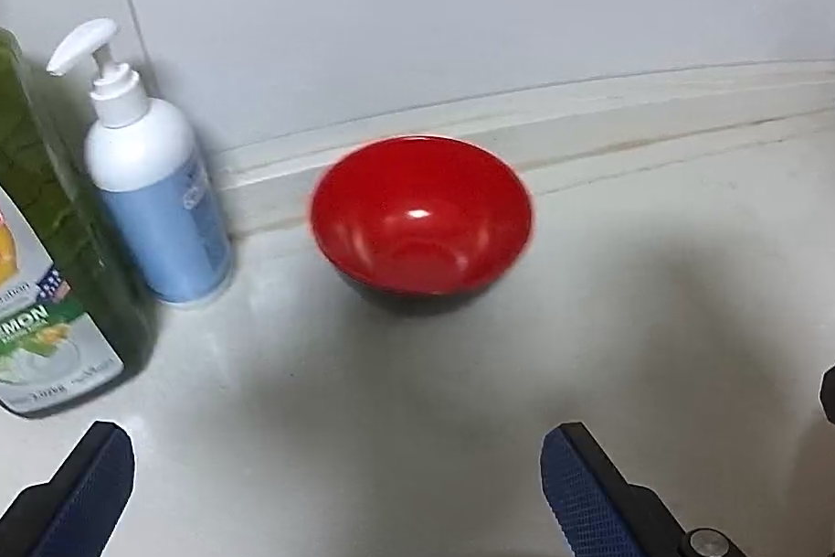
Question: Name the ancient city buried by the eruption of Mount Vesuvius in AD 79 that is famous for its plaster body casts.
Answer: Pompeii

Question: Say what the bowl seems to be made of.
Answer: Glossy plastic or melamine

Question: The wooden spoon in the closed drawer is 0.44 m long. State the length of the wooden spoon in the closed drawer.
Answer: 0.44 m

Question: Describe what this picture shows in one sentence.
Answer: A shiny red bowl sits on a pale countertop against a wall, with a pump bottle and a green labelled bottle to its left and two gripper fingers at the bottom edge.

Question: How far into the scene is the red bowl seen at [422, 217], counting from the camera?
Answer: 0.346 meters from the camera.

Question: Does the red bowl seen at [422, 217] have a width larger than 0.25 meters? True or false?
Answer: False

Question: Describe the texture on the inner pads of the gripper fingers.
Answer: A fine, grid-like texture

